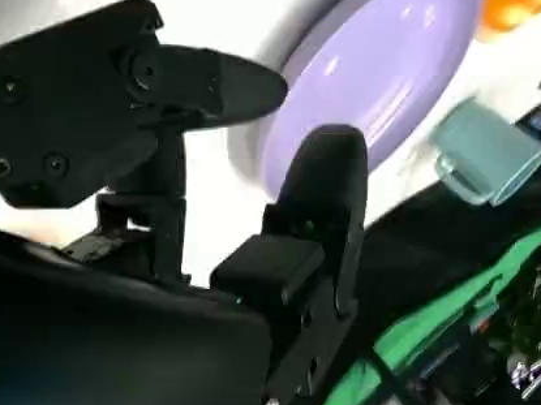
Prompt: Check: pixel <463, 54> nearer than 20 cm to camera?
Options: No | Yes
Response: No

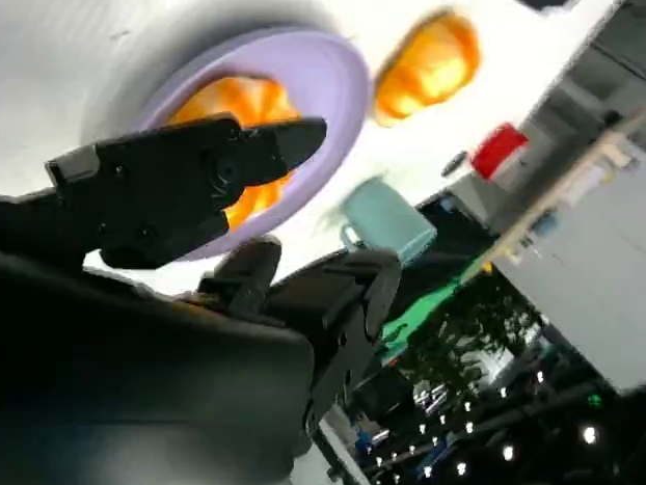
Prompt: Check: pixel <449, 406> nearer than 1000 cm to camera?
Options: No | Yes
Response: Yes

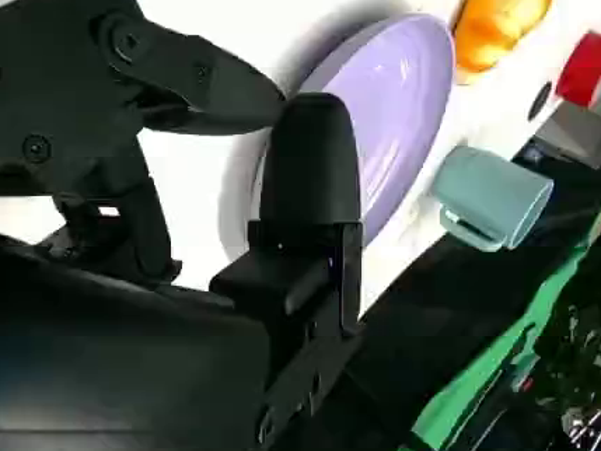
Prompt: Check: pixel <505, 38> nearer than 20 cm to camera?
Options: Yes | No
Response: No

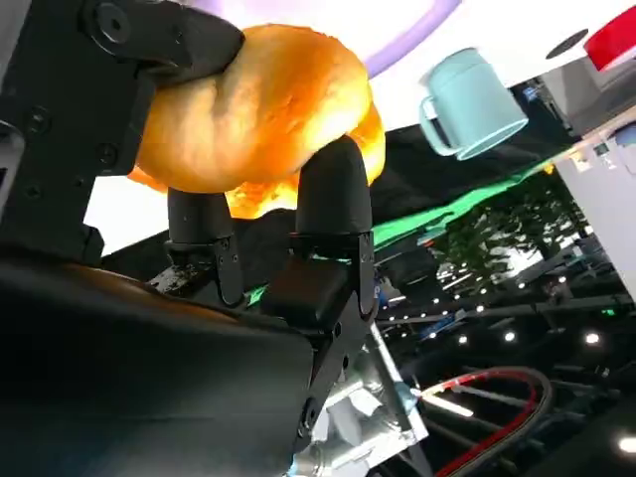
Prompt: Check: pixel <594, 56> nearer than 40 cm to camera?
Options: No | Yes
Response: No

